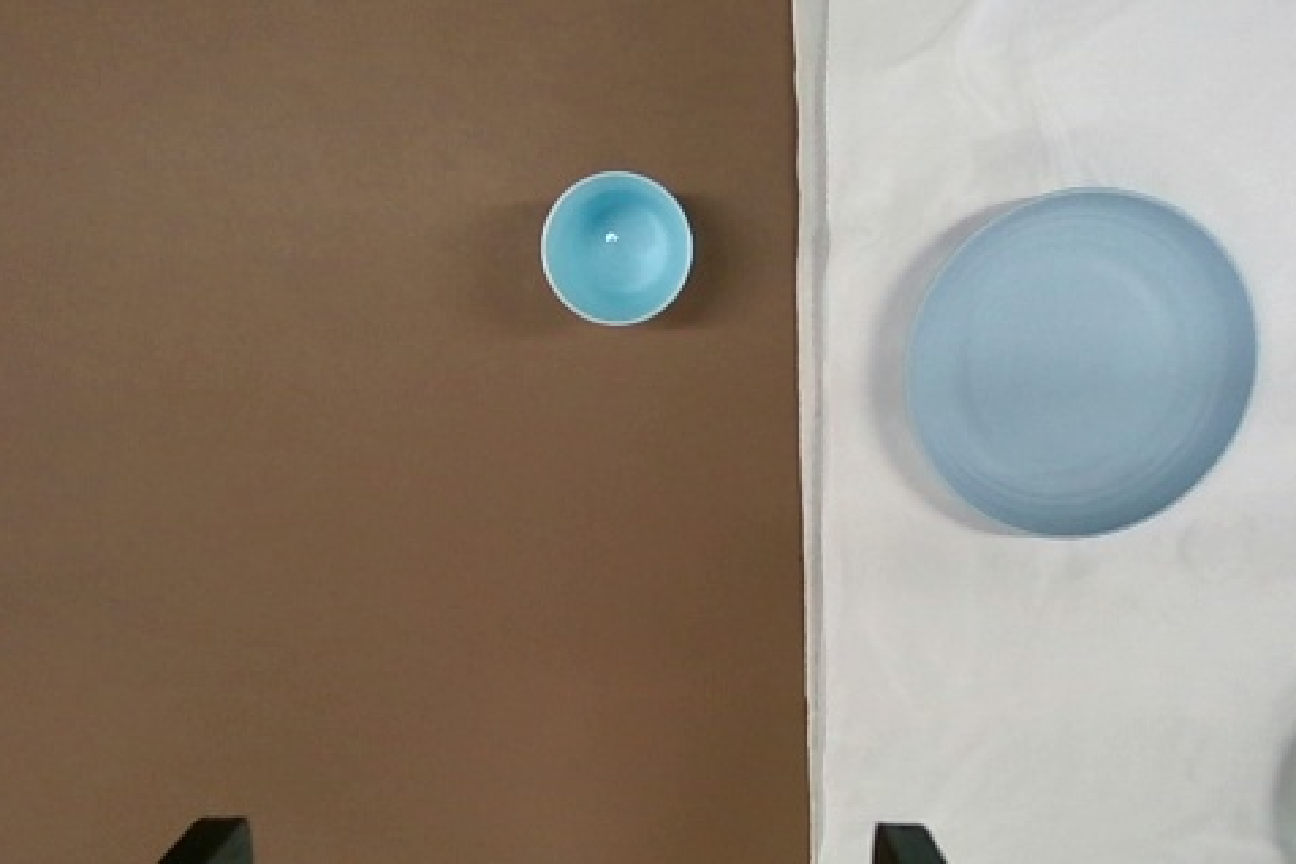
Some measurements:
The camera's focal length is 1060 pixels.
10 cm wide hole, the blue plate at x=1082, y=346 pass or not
No.

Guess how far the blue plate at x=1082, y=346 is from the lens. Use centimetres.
Approx. 60.8 cm.

